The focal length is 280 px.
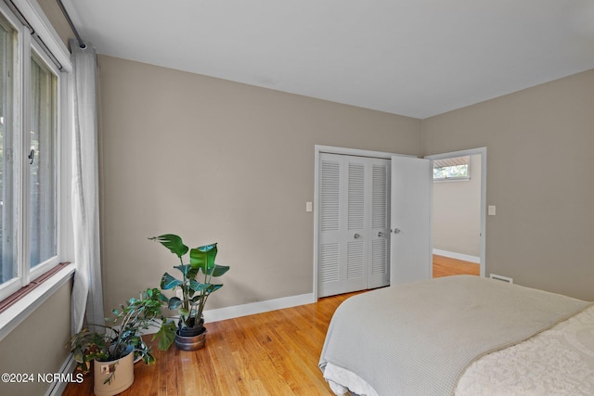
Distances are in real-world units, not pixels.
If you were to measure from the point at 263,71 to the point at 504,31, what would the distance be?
80.4 inches

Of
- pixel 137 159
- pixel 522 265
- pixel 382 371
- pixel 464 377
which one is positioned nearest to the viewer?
pixel 464 377

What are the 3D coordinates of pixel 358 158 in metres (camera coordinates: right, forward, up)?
(0.87, 3.89, 0.56)

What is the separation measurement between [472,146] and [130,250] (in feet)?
13.7

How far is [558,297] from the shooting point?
1.96 metres

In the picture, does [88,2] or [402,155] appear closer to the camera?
[88,2]

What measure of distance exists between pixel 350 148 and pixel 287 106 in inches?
40.7

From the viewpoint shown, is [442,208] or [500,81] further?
[442,208]

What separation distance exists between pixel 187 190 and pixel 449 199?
5809 millimetres

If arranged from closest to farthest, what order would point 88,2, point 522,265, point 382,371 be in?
1. point 382,371
2. point 88,2
3. point 522,265

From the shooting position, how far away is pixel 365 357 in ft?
5.05

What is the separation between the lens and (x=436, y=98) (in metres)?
3.50

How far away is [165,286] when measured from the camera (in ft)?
7.56

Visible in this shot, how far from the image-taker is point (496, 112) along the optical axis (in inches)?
133

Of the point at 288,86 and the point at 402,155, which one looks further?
the point at 402,155

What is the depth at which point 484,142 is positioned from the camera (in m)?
3.49

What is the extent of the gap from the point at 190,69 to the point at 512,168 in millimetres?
3730

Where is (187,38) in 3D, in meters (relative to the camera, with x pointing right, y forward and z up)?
(-0.90, 2.26, 1.30)

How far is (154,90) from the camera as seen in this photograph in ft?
8.86

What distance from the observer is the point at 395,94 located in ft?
11.1

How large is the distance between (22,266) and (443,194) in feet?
23.1

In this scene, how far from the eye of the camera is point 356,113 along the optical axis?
3824 mm

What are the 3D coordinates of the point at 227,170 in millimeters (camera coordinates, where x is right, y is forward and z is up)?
(-751, 3006, 302)
